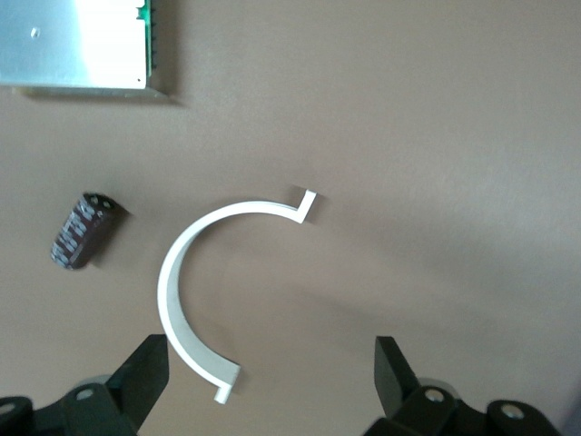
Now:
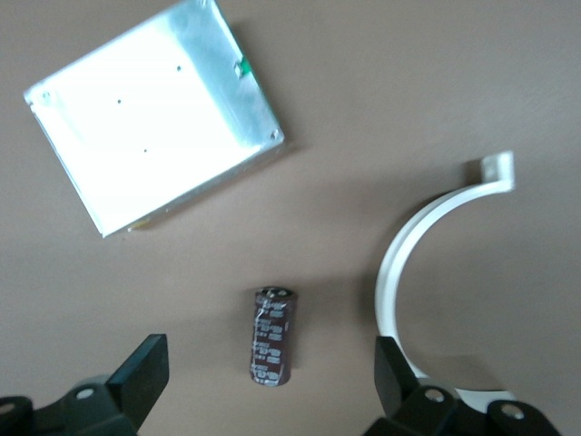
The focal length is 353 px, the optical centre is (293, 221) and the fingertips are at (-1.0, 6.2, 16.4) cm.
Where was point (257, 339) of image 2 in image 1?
[66, 226]
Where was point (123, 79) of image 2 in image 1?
out of view
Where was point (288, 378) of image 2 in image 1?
[79, 267]
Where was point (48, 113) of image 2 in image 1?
out of view
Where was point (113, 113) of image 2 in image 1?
out of view
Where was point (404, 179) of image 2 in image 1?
[243, 172]
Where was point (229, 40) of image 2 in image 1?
out of view
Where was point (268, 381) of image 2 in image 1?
[58, 261]
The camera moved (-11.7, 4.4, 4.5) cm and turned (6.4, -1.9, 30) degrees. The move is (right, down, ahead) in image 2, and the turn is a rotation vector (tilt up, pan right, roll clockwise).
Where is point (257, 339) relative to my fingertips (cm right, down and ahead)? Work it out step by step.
Same point in image 1: (66, 226)
Lens distortion: small
With the camera's turn undone = (66, 226) rotated by (-6.4, 1.9, -30) degrees = (119, 374)
Shift in x = 119 − 257 = -138 px
Pixels from centre = 119 − 293 = -174 px
Depth = (focal length × move right − pixels from centre × move ahead) ÷ shift = (353 × (-11.7) − (-174) × 4.5) ÷ (-138) = (-4130.1 − (-783)) ÷ (-138) = -3347.1 ÷ (-138) = 24.3 cm
Right of the camera = (x − centre x) × depth ÷ focal length = (257 − 293) × 24.3 ÷ 353 = -2.5 cm
Down from the camera = (y − centre y) × depth ÷ focal length = (339 − 221) × 24.3 ÷ 353 = 8.1 cm
From the fingertips = (right, down, depth) − fingertips = (-2.5, 8.1, 24.3) − (-1.0, 6.2, 16.4) = (-1.5, 1.9, 7.9) cm
Between the fingers? no
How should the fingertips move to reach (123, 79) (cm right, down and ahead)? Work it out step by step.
Same point in image 1: out of view, so can't triangulate
Estimated depth ≈ 20.9 cm
Right of the camera = (x − centre x) × depth ÷ focal length = (123 − 293) × 20.9 ÷ 353 = -10.1 cm
Down from the camera = (y − centre y) × depth ÷ focal length = (79 − 221) × 20.9 ÷ 353 = -8.4 cm
From the fingertips = (right, down, depth) − fingertips = (-10.1, -8.4, 20.9) − (-1.0, 6.2, 16.4) = (-9.1, -14.6, 4.5) cm
Between the fingers? no
